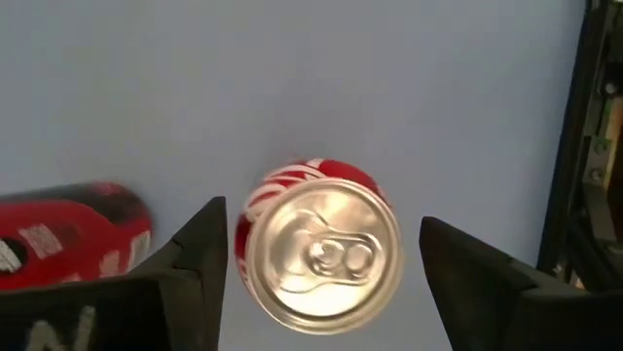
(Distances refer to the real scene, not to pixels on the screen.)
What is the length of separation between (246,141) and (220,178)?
0.102 ft

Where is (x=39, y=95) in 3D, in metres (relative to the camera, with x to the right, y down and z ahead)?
(-0.177, -0.053, 0.199)

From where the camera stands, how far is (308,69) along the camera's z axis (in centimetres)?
21.6

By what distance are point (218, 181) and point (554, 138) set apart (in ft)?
0.812

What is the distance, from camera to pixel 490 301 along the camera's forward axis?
0.070 metres

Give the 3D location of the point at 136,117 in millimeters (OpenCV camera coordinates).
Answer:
(-119, -40, 207)

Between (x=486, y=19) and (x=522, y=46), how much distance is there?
0.034 metres

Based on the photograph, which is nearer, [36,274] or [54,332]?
[54,332]

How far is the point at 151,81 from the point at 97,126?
0.045 meters

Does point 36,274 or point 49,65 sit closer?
point 36,274

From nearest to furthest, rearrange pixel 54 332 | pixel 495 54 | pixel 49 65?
pixel 54 332
pixel 49 65
pixel 495 54

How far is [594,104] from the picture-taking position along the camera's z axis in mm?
209

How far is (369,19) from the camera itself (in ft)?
0.695

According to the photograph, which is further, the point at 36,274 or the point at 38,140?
the point at 38,140

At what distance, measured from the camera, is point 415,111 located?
220 millimetres

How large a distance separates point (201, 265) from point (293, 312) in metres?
0.050

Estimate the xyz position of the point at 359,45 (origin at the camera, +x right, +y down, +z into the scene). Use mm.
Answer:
(29, -89, 213)

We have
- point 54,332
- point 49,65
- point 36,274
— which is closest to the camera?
point 54,332

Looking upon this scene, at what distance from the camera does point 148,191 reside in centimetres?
21.1

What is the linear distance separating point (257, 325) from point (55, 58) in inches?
8.64

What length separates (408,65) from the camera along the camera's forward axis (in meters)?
0.218

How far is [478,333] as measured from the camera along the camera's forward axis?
2.96 inches

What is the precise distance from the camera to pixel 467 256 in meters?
0.078
